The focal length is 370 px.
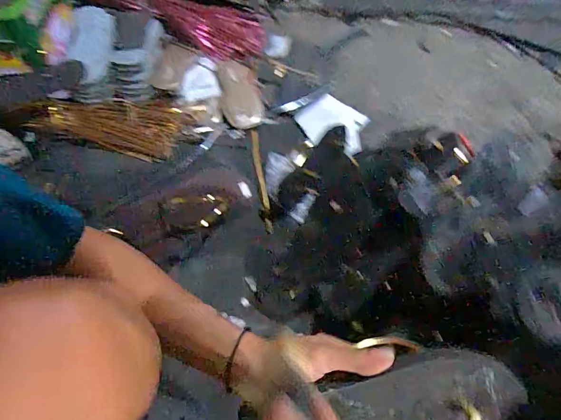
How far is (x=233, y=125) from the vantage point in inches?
32.69

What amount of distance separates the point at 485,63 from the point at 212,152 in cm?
79.0

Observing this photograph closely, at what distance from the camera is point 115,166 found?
721 millimetres

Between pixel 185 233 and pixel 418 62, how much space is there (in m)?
0.86

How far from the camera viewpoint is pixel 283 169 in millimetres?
735

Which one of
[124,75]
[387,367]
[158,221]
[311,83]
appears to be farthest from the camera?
[311,83]

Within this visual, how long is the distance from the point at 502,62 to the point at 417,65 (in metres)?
0.22

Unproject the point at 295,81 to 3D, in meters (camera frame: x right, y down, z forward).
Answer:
(0.038, -0.339, 0.973)

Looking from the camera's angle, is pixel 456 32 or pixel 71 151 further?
pixel 456 32

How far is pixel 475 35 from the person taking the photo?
1008 mm

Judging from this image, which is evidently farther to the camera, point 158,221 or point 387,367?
point 158,221

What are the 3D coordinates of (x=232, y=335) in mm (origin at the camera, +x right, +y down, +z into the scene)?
(-45, 117, 345)

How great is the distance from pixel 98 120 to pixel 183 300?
563 mm

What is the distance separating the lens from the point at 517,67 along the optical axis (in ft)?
3.25

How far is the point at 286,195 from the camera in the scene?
71.9 centimetres

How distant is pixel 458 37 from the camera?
1006mm

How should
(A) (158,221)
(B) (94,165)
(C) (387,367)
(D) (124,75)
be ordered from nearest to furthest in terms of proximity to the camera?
(C) (387,367)
(A) (158,221)
(B) (94,165)
(D) (124,75)

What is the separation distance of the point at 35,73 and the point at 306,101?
0.58m

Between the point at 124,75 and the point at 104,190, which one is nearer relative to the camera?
the point at 104,190

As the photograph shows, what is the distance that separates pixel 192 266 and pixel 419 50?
0.90m

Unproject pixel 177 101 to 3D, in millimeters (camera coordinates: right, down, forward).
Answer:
(-241, -254, 864)

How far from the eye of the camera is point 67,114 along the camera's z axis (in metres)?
0.75

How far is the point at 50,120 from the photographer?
73.4 cm
